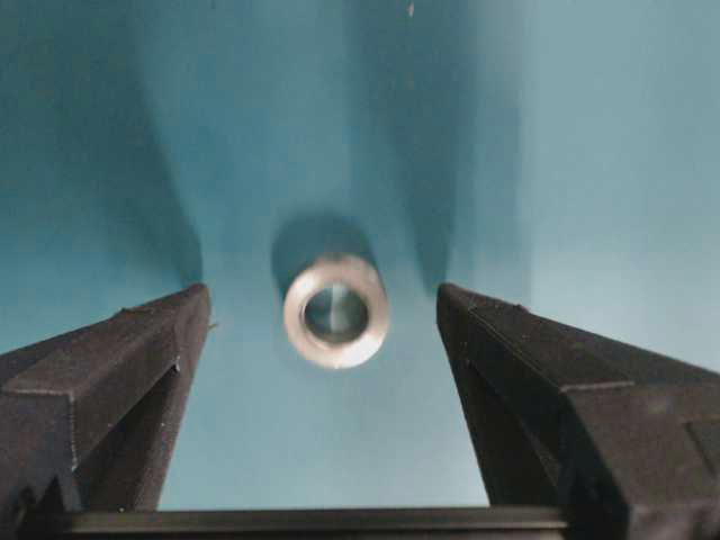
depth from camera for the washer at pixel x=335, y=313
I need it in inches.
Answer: It's roughly 5.8 in from the lens.
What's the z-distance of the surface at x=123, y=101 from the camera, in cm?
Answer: 14.0 cm.
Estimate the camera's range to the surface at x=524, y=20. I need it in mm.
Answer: 139 mm from the camera.
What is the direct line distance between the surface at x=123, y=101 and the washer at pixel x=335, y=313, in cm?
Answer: It's about 6.0 cm.
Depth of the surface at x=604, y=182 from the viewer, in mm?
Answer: Its depth is about 143 mm.
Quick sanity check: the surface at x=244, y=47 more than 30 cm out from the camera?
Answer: No.
